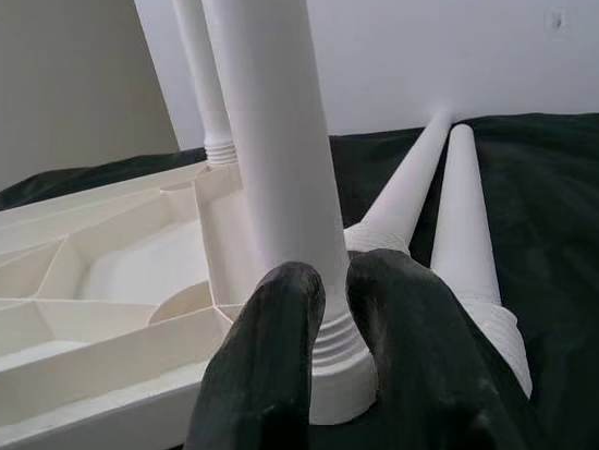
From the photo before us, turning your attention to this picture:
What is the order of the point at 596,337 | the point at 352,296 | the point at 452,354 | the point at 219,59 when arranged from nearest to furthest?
the point at 452,354 < the point at 352,296 < the point at 219,59 < the point at 596,337

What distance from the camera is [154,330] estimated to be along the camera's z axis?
18.8 cm

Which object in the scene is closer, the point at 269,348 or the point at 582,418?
the point at 269,348

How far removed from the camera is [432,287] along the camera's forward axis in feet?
0.243

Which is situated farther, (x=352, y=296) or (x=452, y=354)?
(x=352, y=296)

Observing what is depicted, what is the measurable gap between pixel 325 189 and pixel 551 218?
252 mm

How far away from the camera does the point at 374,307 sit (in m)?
0.083

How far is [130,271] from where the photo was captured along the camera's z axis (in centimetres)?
31.1

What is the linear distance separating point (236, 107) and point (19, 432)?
0.149 m

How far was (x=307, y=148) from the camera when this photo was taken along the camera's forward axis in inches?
5.68

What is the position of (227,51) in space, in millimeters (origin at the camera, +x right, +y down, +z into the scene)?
(-22, -53, 136)

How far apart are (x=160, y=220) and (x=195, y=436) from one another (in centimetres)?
32.1

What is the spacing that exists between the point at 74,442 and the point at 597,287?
271 mm

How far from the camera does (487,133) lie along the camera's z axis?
497 mm

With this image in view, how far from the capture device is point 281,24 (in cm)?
13.2

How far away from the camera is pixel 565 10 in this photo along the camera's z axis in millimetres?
434

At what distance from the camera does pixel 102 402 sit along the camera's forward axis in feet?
0.586

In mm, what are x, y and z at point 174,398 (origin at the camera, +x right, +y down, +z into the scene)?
(-50, 69, 176)

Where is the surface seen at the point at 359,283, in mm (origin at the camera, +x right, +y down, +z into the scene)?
(12, 12, 91)

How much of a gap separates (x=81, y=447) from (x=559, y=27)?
0.521 metres

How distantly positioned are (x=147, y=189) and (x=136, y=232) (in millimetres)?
38

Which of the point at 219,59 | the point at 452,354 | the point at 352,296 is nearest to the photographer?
the point at 452,354

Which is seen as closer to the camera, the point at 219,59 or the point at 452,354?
the point at 452,354
